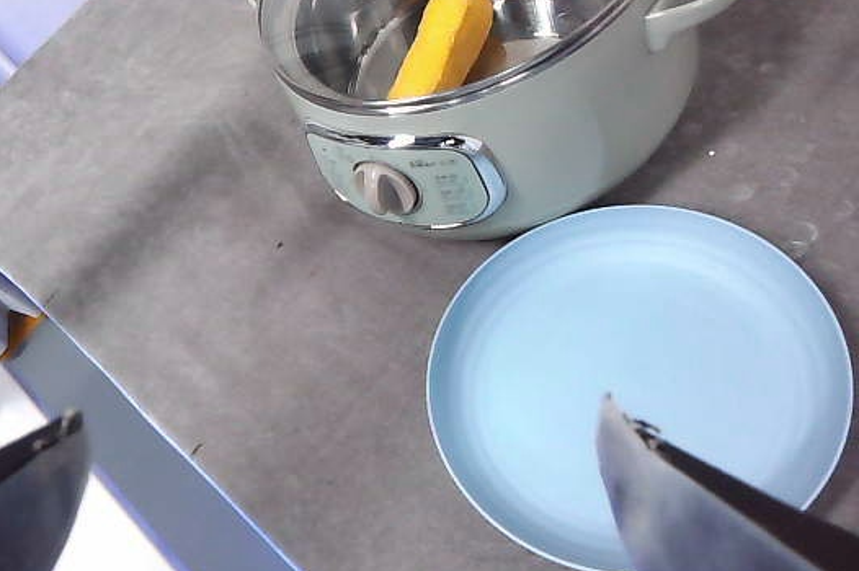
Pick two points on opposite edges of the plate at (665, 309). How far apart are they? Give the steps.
True size ≈ 20.0 cm
Edge pixels: (442, 458), (828, 305)
Apparent size = √((828 - 442)² + (458 - 305)²) = 415 px
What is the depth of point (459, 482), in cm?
37.5
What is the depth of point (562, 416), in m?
0.392
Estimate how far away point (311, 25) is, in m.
0.485
